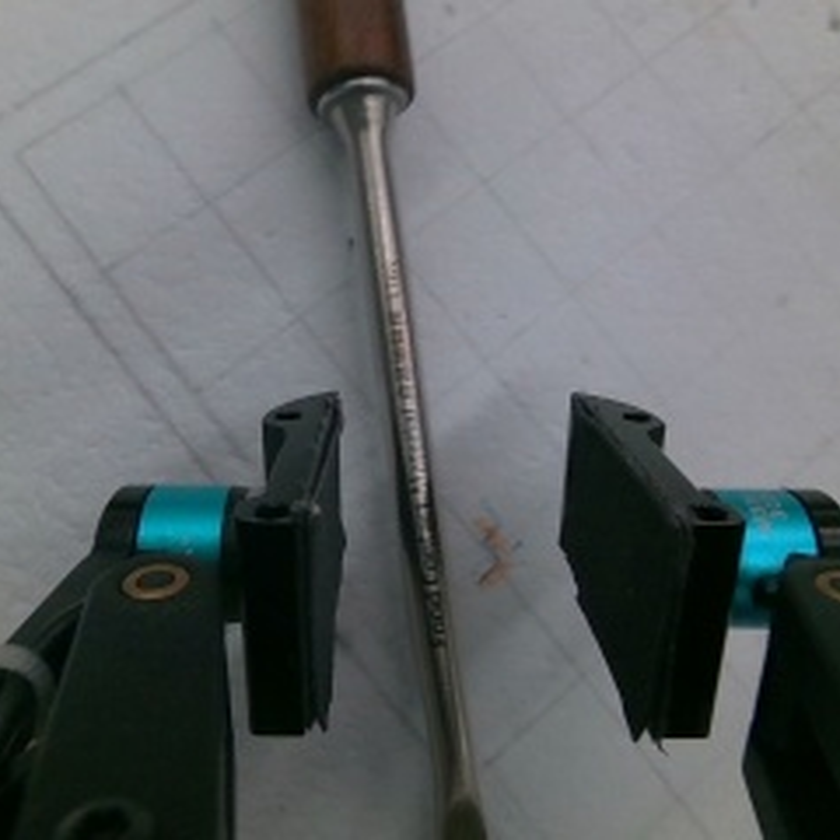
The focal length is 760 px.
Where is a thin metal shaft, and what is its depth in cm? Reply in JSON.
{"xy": [358, 106], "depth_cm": 11.9}
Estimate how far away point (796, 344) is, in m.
0.13
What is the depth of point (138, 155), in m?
0.12
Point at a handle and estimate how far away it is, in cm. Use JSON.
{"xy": [337, 61], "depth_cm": 11.6}
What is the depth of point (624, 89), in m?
0.14
